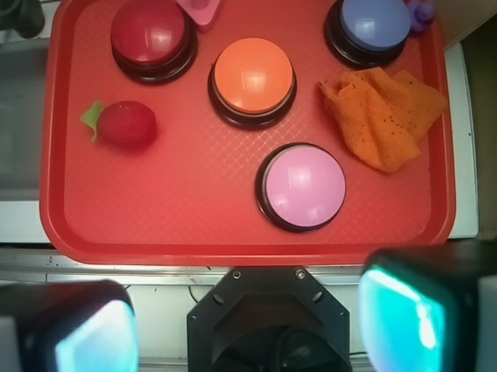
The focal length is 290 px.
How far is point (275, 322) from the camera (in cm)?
20.3
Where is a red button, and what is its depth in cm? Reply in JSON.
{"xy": [152, 36], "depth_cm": 25.6}
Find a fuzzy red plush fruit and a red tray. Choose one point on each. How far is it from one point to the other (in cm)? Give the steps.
Fuzzy red plush fruit: at (126, 124), depth ≈ 24.4 cm
Red tray: at (182, 225), depth ≈ 27.9 cm
Gap in the image plane ≈ 9.8 cm
Depth gap = 27.9 − 24.4 = 3.5 cm
Distance = √(gap in the image plane² + depth gap²) = √(9.8² + 3.5²) = 10.4 cm
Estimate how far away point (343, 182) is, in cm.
25.6
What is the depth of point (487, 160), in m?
0.277
